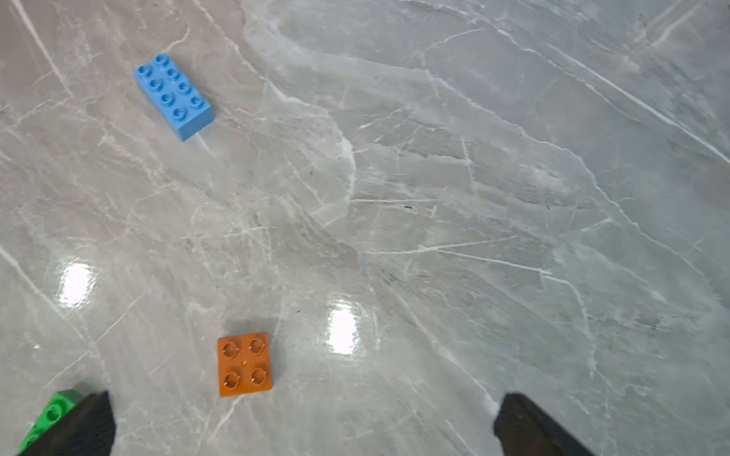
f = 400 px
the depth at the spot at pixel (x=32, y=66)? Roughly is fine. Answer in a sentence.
The spot at pixel (x=32, y=66) is at a depth of 29 centimetres.
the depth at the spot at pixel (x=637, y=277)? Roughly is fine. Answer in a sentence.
The spot at pixel (x=637, y=277) is at a depth of 34 centimetres.
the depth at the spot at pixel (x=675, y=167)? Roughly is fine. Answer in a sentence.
The spot at pixel (x=675, y=167) is at a depth of 38 centimetres.
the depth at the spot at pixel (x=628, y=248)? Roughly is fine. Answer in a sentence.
The spot at pixel (x=628, y=248) is at a depth of 35 centimetres.
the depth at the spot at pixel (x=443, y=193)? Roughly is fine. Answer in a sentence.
The spot at pixel (x=443, y=193) is at a depth of 33 centimetres.
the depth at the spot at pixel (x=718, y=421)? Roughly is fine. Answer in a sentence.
The spot at pixel (x=718, y=421) is at a depth of 32 centimetres.
